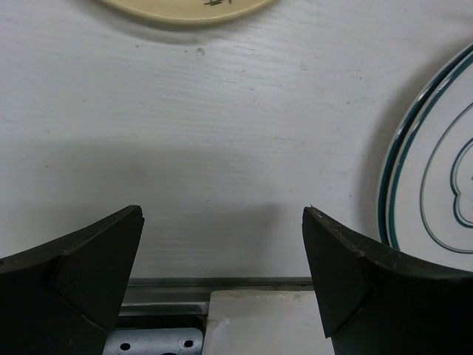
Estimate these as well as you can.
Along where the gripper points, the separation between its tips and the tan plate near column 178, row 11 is 49 mm.
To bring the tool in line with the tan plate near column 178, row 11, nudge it left.
